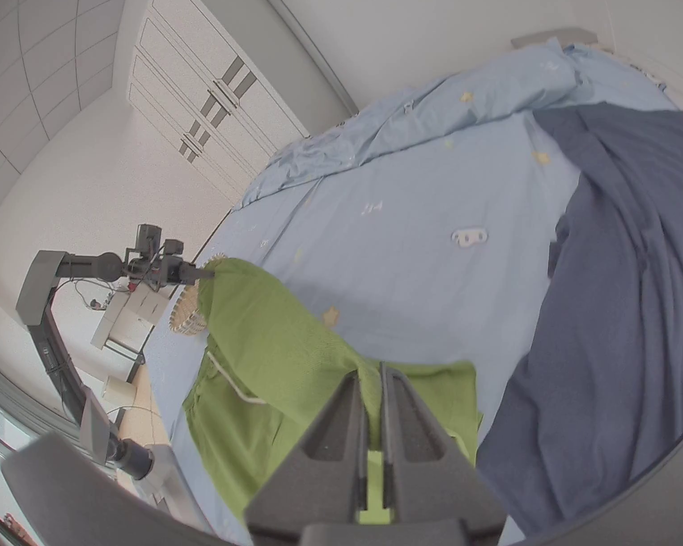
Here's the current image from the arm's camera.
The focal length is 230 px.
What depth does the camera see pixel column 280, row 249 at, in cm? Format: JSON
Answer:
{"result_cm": 60.8}
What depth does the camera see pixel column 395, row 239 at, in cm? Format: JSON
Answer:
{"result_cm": 37.3}
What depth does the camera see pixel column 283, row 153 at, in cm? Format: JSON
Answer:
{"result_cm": 116.2}
